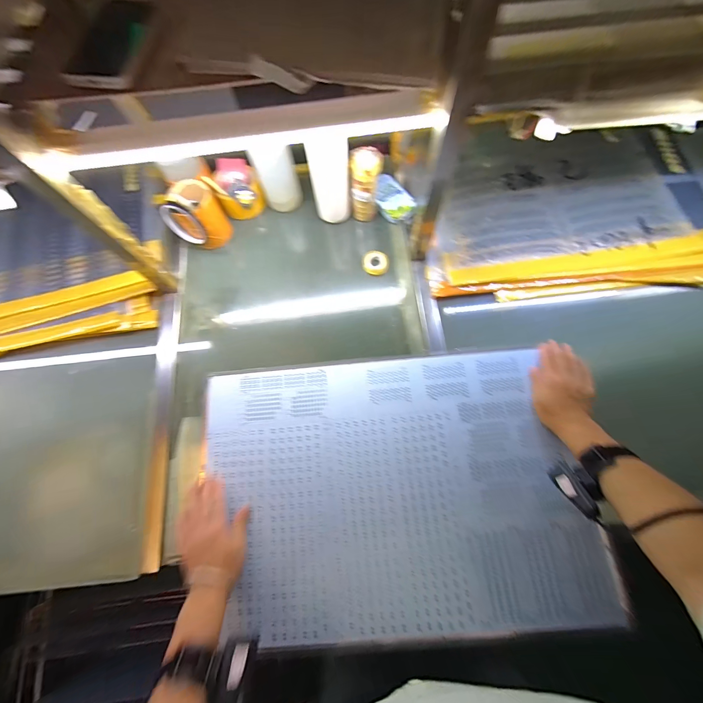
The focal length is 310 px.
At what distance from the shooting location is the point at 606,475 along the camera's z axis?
41.2cm

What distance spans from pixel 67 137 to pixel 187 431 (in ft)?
1.50

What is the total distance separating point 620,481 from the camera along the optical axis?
39.3cm

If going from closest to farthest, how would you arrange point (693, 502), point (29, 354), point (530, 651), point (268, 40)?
point (693, 502) < point (268, 40) < point (530, 651) < point (29, 354)

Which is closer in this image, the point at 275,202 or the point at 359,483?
the point at 359,483

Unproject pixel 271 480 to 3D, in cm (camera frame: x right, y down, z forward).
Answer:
(-13.4, 21.5, 51.5)

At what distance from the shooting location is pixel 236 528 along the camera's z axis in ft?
1.54

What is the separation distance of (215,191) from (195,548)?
0.62 metres

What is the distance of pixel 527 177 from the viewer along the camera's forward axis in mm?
650

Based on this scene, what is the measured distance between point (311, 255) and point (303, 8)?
0.40m

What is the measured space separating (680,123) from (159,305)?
0.84 m

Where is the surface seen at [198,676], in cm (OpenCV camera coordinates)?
(-16.7, 35.6, 34.0)

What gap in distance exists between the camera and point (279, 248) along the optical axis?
72.8 cm

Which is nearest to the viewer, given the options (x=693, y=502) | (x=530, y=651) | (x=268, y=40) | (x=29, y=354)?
(x=693, y=502)

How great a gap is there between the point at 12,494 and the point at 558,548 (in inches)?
38.37

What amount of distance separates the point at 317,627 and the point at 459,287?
2.000 ft

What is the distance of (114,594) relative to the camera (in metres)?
0.62

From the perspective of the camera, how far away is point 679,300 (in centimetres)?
57.4

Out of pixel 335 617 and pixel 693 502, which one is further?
pixel 335 617

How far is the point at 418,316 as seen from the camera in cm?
59.9

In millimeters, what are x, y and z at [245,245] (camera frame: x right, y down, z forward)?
(-242, -241, 706)

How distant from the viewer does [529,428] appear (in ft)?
1.73

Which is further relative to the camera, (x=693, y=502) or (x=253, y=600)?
(x=253, y=600)
